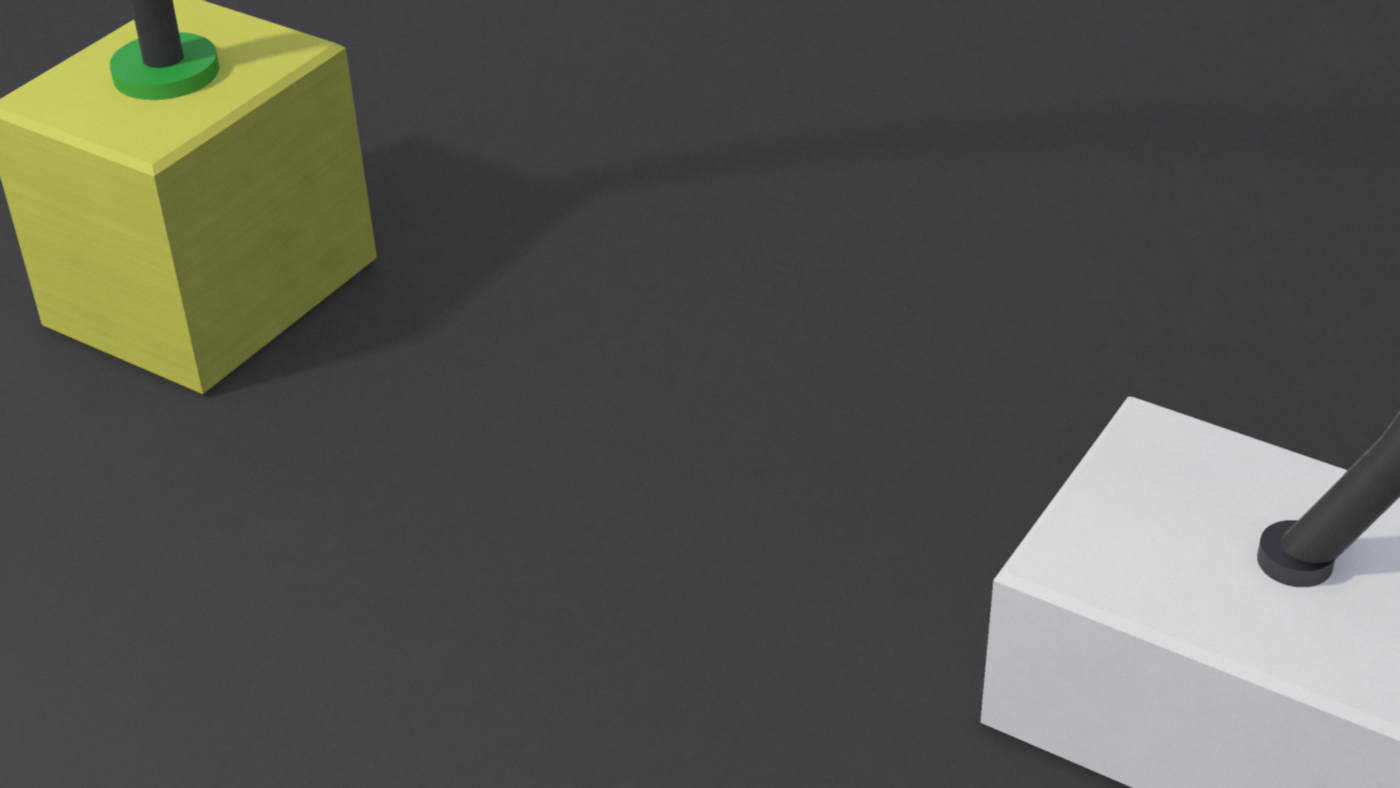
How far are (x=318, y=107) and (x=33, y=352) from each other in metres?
0.11

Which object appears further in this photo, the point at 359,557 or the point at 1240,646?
the point at 359,557

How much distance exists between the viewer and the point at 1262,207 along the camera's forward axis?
65.8 cm

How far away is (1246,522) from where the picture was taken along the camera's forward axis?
46.9 centimetres

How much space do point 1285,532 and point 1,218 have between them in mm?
425

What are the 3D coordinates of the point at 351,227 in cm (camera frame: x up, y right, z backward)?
(5.1, -10.6, -62.8)

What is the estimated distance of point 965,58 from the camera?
0.74m

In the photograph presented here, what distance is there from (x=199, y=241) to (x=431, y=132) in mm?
150

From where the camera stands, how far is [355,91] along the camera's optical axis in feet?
2.39

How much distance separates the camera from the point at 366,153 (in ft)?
2.28

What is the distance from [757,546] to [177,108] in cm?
20.1

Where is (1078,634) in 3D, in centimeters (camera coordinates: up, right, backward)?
(-5.3, 8.3, -45.4)

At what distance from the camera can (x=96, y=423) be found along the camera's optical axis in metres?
0.59

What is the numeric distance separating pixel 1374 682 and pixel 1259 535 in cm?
4.8

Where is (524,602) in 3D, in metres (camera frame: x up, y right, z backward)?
(-0.053, -0.045, -0.527)

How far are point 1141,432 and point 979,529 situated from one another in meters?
0.06

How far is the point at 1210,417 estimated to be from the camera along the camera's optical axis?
22.74 inches

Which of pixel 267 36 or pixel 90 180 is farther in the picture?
pixel 267 36

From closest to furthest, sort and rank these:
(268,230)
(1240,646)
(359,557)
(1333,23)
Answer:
(1240,646) < (359,557) < (268,230) < (1333,23)

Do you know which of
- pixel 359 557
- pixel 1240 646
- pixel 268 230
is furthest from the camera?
pixel 268 230

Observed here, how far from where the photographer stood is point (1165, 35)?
2.446ft

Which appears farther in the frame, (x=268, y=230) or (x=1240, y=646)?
(x=268, y=230)

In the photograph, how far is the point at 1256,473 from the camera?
0.48 m
